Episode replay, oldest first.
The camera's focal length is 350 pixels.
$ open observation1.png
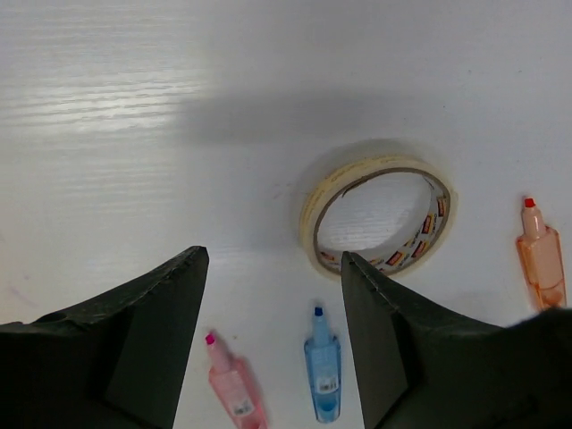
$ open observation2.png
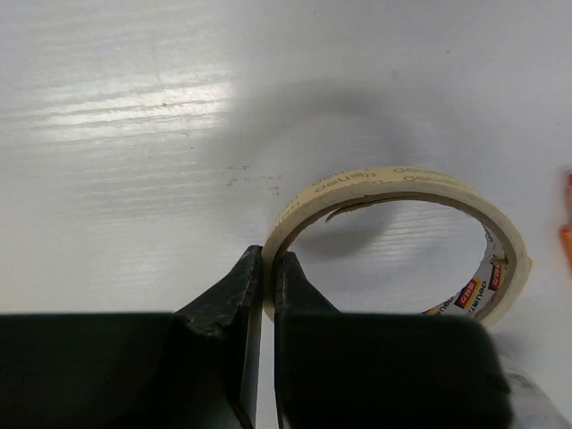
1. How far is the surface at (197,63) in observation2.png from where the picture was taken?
0.146 m.
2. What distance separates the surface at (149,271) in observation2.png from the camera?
0.181 m.
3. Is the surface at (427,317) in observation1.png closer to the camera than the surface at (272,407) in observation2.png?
Yep.
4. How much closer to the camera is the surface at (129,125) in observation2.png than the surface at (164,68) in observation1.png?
0.028 m.
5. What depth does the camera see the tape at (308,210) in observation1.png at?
0.213 m.
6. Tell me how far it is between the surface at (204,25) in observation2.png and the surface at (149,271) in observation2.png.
0.119 m.
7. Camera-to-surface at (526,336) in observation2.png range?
0.214 m.
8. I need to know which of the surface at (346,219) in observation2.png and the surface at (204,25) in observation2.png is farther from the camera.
The surface at (346,219) in observation2.png.
